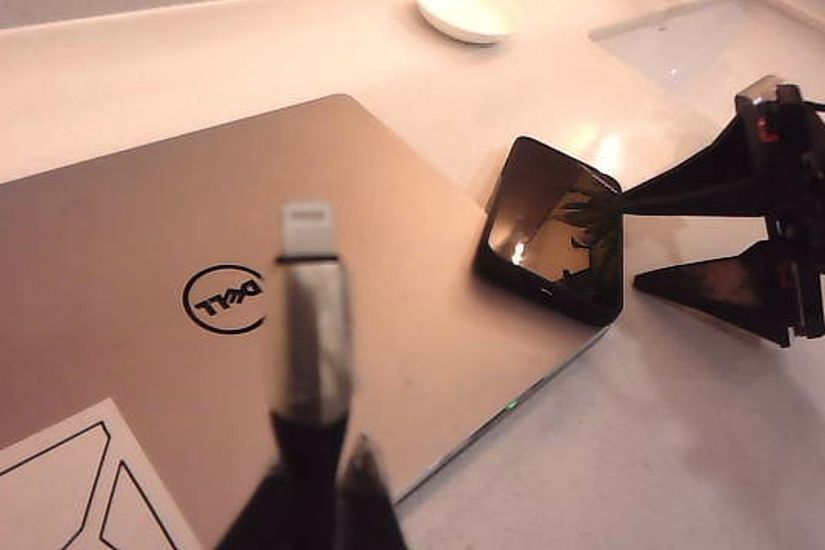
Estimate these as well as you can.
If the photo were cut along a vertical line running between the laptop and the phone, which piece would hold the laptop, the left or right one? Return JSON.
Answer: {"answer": "left"}
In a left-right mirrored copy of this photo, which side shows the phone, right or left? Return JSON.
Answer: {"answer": "left"}
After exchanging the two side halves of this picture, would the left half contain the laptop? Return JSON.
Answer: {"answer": "no"}
